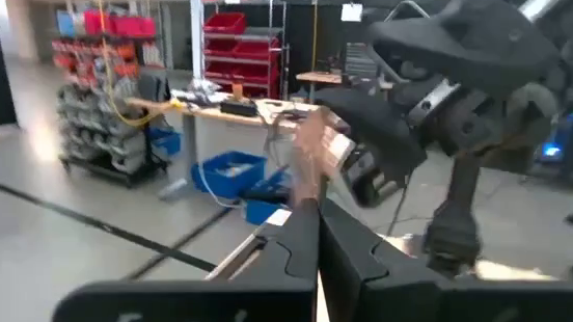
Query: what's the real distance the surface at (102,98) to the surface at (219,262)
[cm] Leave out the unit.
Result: 190.1
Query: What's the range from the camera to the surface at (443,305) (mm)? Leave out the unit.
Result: 36
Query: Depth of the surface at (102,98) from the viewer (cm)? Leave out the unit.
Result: 296.2
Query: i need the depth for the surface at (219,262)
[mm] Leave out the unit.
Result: 2119
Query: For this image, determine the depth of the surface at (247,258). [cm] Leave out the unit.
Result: 70.5
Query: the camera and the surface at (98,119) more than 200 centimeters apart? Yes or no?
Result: Yes.
